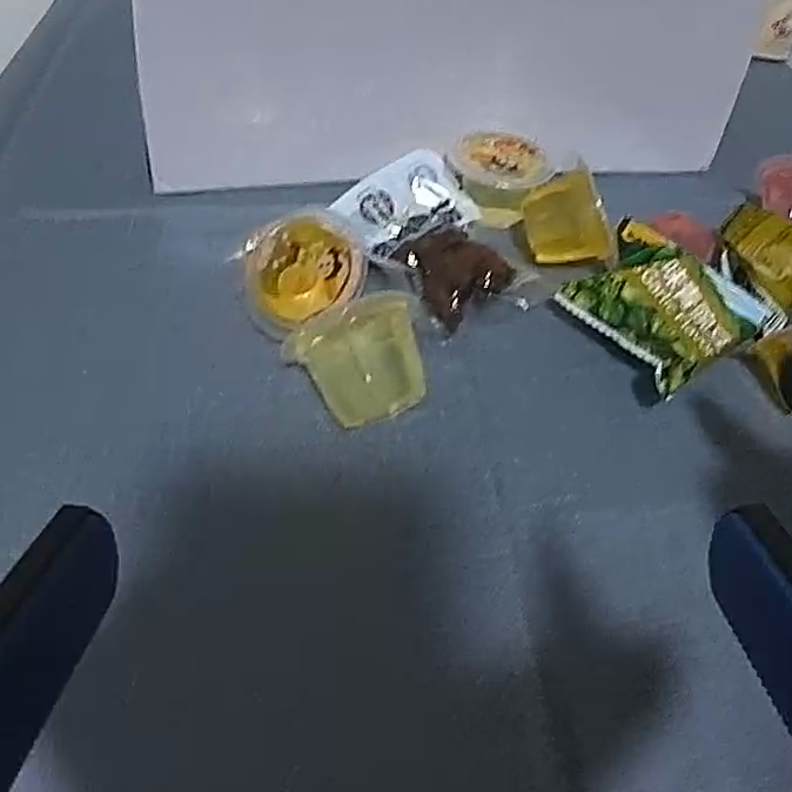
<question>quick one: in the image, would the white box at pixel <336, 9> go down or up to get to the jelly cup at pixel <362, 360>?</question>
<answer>down</answer>
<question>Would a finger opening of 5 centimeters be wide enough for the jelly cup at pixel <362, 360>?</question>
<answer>yes</answer>
